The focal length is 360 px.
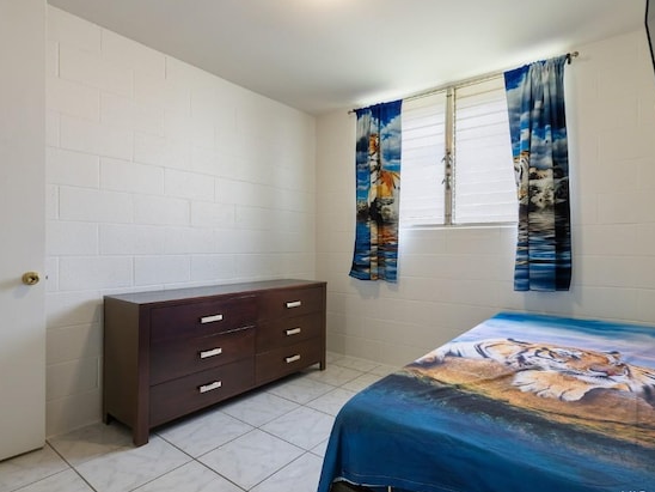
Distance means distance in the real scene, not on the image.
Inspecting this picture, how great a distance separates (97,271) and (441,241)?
8.21ft

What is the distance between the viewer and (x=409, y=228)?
3.21 meters

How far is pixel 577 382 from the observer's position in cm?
134

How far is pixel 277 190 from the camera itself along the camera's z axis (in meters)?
3.49

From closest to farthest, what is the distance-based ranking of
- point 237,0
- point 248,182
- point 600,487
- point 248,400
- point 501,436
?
1. point 600,487
2. point 501,436
3. point 237,0
4. point 248,400
5. point 248,182

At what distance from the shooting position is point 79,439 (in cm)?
209

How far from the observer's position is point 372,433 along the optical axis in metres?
1.10

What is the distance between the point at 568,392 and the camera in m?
1.26

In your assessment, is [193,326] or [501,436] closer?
[501,436]

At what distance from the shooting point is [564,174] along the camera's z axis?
2.41 meters

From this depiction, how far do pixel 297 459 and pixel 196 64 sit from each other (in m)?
2.76

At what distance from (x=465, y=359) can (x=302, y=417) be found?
4.02ft

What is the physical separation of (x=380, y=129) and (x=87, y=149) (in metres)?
2.25

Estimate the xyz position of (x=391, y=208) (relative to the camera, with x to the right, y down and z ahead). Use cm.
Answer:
(57, -33, 323)

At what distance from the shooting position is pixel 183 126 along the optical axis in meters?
2.75

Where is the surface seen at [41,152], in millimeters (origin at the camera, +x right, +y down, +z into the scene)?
(-1534, -500, 1996)

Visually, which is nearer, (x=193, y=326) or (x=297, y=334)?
(x=193, y=326)

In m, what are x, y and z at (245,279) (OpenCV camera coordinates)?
(-0.71, 0.29, 3.20)

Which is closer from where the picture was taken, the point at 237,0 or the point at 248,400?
the point at 237,0

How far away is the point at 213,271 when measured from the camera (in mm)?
2943

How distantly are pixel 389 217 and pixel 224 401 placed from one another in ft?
6.49

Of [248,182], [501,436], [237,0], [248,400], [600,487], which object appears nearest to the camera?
[600,487]

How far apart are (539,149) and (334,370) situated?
93.6 inches
